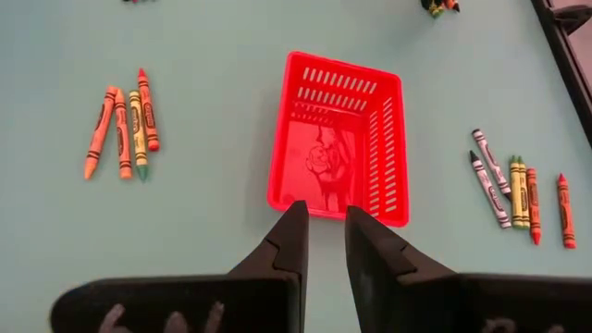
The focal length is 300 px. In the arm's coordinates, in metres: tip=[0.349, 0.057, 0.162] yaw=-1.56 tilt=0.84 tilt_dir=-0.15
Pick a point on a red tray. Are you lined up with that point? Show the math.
Red tray: pixel (338, 139)
Where the gripper would land if it went straight down: (277, 275)
Error right in the picture ≈ 0.057 m
Error up in the picture ≈ 0.138 m
Picture right, in the arm's axes = (cos(yaw), sin(yaw)) = (cos(-1.56), sin(-1.56)) = (0.011, -1.000)
Picture up, in the arm's axes = (-sin(yaw), cos(yaw)) = (1.000, 0.011)
Move = error right × picture right + error up × picture up = 0.057 × (0.011, -1.000) + 0.138 × (1.000, 0.011) = (0.139, -0.055) m
New position = tip + move = (0.349, 0.057) + (0.139, -0.055) = (0.488, 0.002) m
Length of the move = √(0.139² + (-0.055)²) = 0.149 m
Lined up (within 0.02 m)? 0.149 ≥ 0.02, so no
